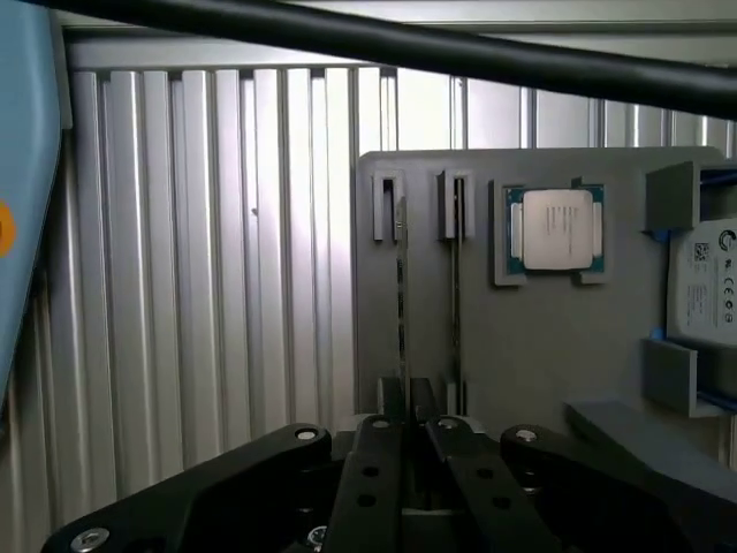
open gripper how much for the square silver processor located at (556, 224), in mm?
I'd estimate 49 millimeters.
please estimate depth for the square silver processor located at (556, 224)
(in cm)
I'd estimate 23.9 centimeters.
